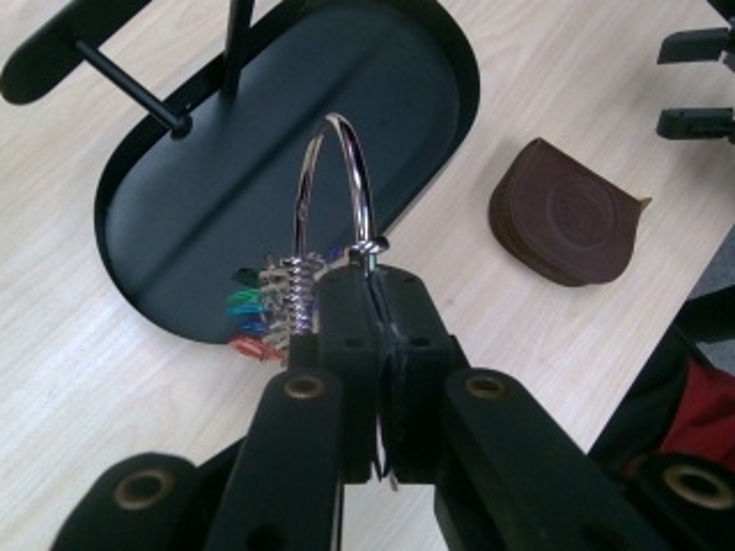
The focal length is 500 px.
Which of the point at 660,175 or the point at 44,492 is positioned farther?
the point at 660,175

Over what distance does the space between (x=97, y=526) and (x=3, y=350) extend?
11.23 inches

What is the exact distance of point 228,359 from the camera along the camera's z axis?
1.003ft

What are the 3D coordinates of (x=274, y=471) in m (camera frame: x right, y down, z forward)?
(-0.011, 0.022, 0.056)

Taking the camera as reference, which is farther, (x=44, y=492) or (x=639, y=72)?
(x=639, y=72)

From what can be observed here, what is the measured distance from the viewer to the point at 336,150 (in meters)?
0.35

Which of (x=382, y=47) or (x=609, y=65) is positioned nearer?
(x=382, y=47)

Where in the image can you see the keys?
(262, 313)

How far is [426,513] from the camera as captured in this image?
0.33 metres

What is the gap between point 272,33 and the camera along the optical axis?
339mm

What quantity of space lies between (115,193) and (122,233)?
0.084 feet

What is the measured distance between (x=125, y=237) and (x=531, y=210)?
0.27 meters

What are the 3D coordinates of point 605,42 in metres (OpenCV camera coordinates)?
(0.201, -0.199, 0.443)

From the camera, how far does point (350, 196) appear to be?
34.6 cm

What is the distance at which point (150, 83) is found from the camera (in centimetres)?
31.5

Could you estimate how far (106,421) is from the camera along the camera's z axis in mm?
278

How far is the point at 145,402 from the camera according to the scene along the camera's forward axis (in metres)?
0.29

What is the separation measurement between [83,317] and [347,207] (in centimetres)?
18.3
